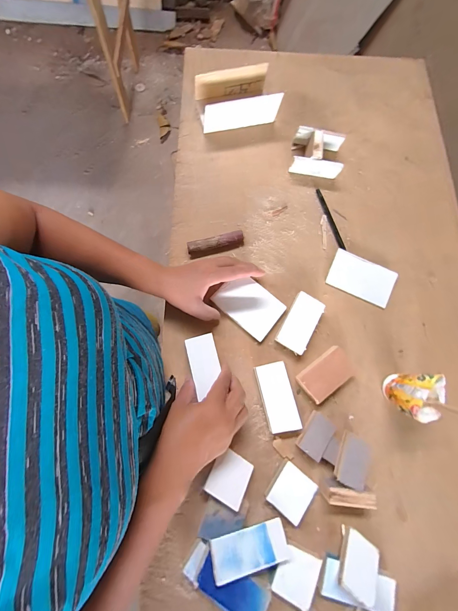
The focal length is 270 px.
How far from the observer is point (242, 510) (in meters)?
0.412

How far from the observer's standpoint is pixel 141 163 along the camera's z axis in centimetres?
127.0

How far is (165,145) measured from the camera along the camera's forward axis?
1.301 metres

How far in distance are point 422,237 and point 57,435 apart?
1.945ft

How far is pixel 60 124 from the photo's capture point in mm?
1216

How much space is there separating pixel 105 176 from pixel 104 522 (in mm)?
1403

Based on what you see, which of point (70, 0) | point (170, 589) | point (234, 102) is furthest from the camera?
point (70, 0)

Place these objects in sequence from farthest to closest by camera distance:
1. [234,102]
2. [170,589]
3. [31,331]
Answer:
[234,102] → [170,589] → [31,331]

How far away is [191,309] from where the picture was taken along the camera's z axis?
40.4 cm

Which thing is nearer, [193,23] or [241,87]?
[241,87]

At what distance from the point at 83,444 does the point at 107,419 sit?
2.9 cm

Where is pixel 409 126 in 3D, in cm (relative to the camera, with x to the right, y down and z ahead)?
(35.9, -36.7, 54.1)

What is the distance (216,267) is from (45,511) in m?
0.305

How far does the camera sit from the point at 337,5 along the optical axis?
3.432 feet

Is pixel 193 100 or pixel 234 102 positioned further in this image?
pixel 193 100

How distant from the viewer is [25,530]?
17.2cm

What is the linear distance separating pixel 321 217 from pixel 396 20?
3.035ft

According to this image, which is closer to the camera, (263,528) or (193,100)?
(263,528)

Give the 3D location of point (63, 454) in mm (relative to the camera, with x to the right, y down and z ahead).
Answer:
(-117, 100, 198)

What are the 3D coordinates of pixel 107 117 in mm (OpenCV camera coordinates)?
(-653, -1016, 1266)

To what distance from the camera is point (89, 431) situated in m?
0.221

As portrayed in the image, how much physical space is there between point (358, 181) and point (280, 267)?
23.6cm

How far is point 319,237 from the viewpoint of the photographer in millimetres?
491
